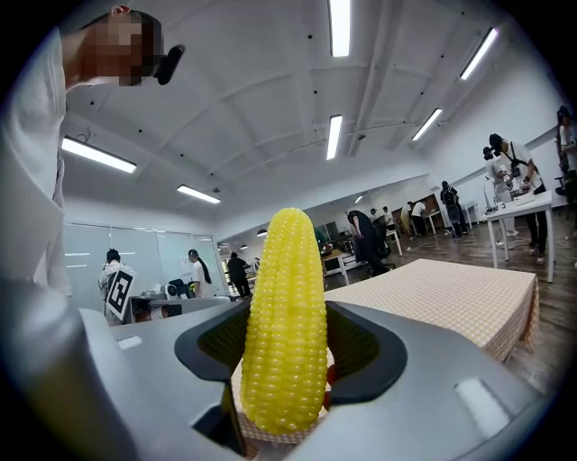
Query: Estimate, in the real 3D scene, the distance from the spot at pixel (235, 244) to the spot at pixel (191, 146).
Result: 406 cm
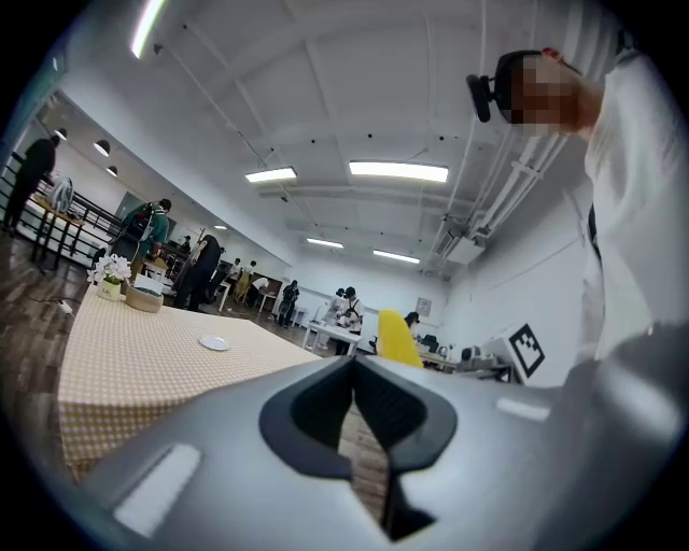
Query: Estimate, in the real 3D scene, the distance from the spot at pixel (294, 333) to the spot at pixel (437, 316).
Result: 449 cm
